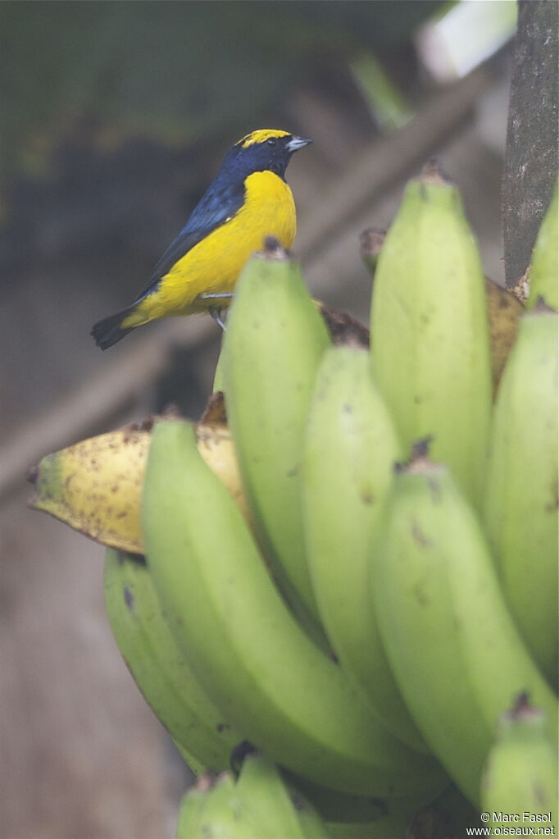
the unripe green banana at pixel (349,521) depth (from camera) ... 0.631 m
